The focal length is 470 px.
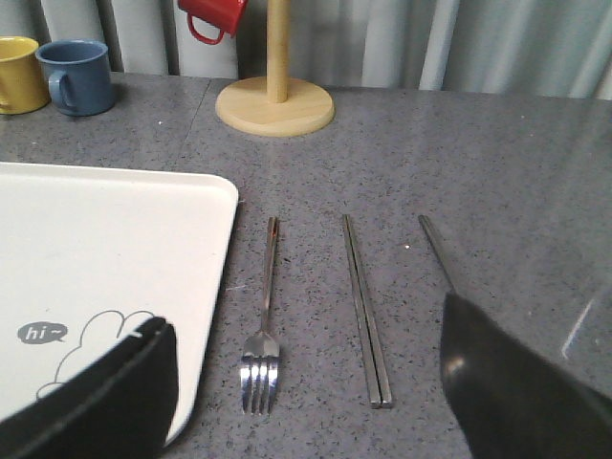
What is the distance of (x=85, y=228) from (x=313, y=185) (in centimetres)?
21.0

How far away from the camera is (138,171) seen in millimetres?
447

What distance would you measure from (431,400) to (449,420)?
15 mm

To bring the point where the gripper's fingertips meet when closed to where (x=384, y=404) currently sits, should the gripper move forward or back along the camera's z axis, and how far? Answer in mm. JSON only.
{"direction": "forward", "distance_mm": 173}

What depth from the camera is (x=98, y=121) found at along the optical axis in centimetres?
54.5

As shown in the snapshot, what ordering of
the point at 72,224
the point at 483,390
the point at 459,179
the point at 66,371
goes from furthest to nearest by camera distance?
the point at 459,179, the point at 72,224, the point at 66,371, the point at 483,390

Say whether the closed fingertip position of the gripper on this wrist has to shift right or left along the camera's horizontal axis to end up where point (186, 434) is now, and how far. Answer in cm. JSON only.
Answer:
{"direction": "left", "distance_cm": 7.0}

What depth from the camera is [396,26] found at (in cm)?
62.1

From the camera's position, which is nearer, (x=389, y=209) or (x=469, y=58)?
(x=389, y=209)

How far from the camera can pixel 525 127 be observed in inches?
23.23

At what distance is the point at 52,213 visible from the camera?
413 mm

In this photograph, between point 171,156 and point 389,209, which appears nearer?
point 389,209

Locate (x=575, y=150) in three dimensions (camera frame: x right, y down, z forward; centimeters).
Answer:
(31.6, -7.9, 55.1)

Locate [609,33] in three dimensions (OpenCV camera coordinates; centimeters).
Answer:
(40.2, -24.2, 62.1)

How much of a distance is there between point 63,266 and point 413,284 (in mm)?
273

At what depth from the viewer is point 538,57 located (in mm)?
660

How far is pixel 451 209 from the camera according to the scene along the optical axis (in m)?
0.451

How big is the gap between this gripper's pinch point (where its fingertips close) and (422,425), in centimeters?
20.3

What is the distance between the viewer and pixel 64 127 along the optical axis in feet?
1.742

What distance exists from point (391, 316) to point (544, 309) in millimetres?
119

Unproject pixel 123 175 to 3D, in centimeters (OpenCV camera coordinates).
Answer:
(-17.0, -4.1, 44.9)

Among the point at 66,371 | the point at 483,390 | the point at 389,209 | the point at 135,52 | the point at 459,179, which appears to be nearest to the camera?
the point at 483,390

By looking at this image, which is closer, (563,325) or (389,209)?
(563,325)

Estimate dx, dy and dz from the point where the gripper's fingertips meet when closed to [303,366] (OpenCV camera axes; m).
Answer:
(-0.003, 0.066, 0.194)

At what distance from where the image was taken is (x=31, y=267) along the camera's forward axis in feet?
1.192

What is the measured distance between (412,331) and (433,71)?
0.438 m

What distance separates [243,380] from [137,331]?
0.671ft
